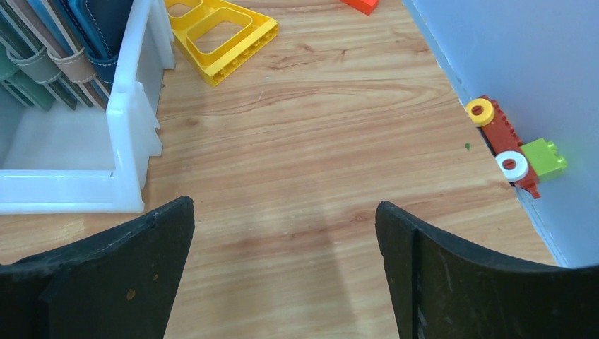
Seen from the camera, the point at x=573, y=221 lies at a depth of 10.8 in.
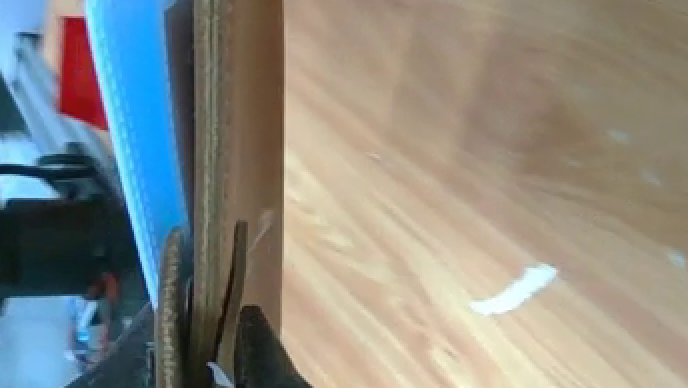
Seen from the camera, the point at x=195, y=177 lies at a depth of 4.0 in.
